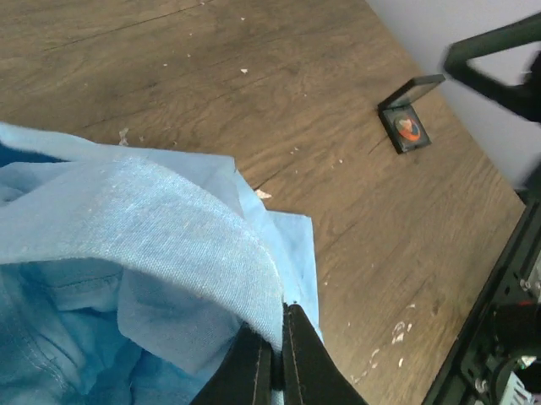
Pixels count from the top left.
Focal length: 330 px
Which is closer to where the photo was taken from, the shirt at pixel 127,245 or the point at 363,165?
the shirt at pixel 127,245

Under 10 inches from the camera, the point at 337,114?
no

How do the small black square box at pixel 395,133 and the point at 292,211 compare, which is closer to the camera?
the point at 292,211

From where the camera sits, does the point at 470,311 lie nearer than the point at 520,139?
yes

